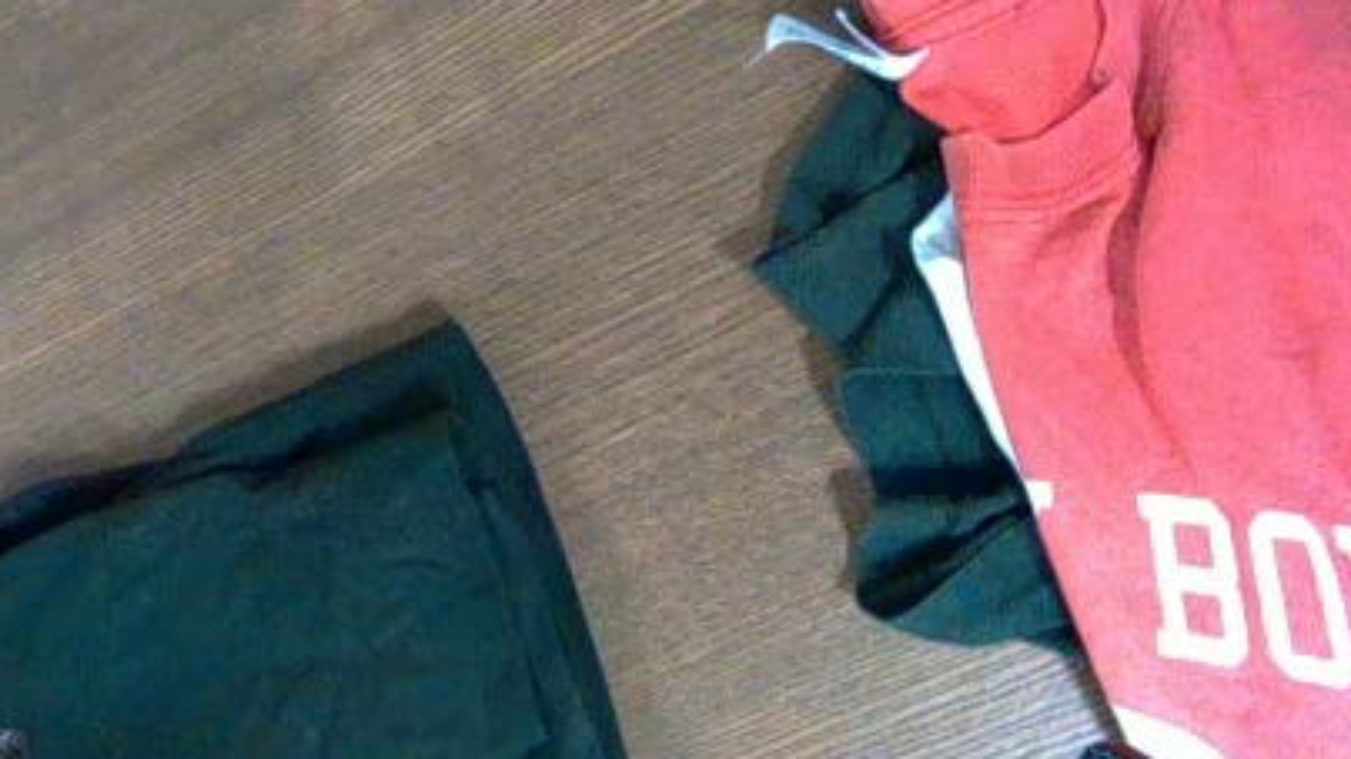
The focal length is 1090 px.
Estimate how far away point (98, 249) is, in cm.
35.5
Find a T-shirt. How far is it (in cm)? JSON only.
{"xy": [1265, 81], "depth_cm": 26.9}
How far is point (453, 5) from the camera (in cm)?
33.8
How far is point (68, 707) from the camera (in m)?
0.343
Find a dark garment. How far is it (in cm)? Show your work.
Position in the image: (951, 553)
Edges: (826, 121), (966, 644)
Size in pixels = √((966 − 826)² + (644 − 121)²) = 541 px
Real size ≈ 14.9 cm
Depth = focal length × real size ÷ size in pixels = 1090 × 14.9 ÷ 541 = 30.0 cm
